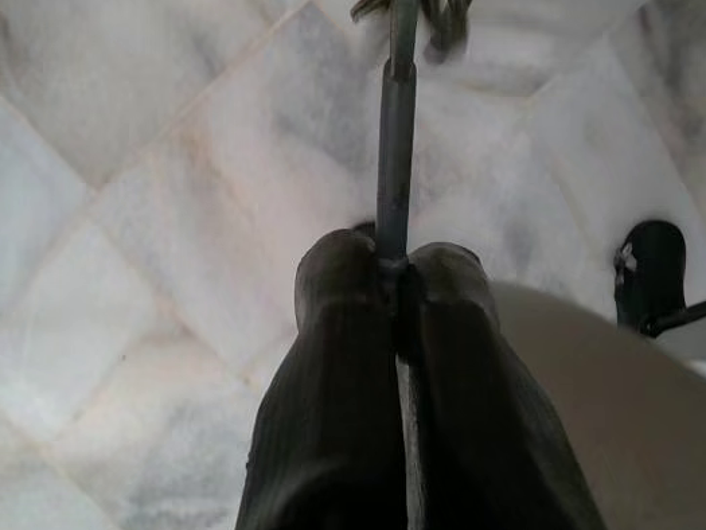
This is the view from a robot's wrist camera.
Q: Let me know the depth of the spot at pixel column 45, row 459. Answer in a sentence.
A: The spot at pixel column 45, row 459 appears at a camera distance of 70.2 centimeters.
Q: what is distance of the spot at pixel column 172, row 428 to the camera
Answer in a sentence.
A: The scene depth at the spot at pixel column 172, row 428 is 69.1 centimeters.
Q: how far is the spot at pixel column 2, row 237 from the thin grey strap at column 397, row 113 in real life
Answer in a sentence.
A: Between the thin grey strap at column 397, row 113 and the spot at pixel column 2, row 237, the distance is 72.0 centimeters.
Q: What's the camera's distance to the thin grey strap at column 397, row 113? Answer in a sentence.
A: From the lens, the thin grey strap at column 397, row 113 is about 8.8 centimeters away.
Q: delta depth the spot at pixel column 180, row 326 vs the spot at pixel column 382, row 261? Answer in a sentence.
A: With the spot at pixel column 382, row 261 set to zero depth, the spot at pixel column 180, row 326 sits at 58.2 centimeters.
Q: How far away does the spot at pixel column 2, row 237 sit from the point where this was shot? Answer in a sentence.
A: The spot at pixel column 2, row 237 sits 66.3 centimeters from the camera.
